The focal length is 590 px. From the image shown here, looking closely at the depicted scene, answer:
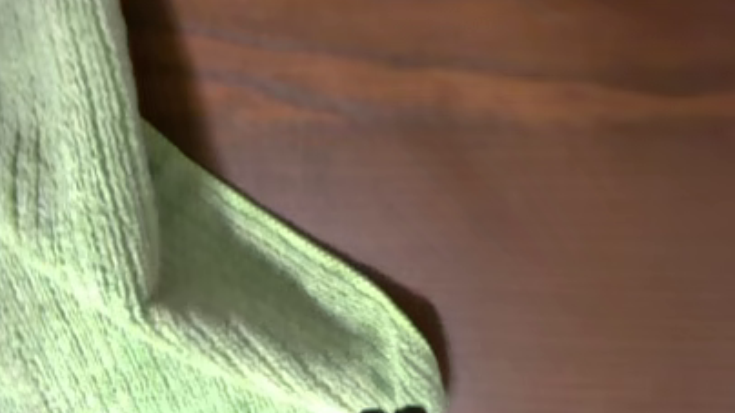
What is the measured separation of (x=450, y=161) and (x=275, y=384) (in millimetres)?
108

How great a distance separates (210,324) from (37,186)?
0.082 meters

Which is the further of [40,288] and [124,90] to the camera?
[40,288]

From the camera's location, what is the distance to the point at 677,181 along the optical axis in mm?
211

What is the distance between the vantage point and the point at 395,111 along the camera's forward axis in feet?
0.720

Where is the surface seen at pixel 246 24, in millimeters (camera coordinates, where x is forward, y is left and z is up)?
(222, 44, 67)

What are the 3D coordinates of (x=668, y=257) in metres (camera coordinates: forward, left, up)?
(0.213, -0.111, -0.019)

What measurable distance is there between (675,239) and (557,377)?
68 mm

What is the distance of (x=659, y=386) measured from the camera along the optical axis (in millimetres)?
218

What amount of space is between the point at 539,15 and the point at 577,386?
139 mm

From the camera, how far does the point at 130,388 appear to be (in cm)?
23.9

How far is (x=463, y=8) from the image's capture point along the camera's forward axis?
0.699ft

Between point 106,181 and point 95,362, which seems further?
point 95,362

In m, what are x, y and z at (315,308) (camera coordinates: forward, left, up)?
(0.228, 0.020, -0.040)

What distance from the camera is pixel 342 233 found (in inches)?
8.91

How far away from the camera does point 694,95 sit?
207 millimetres

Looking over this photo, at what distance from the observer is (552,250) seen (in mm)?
218

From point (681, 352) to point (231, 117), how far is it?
0.629 ft

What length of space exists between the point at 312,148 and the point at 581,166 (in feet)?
0.326

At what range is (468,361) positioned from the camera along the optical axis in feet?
0.741
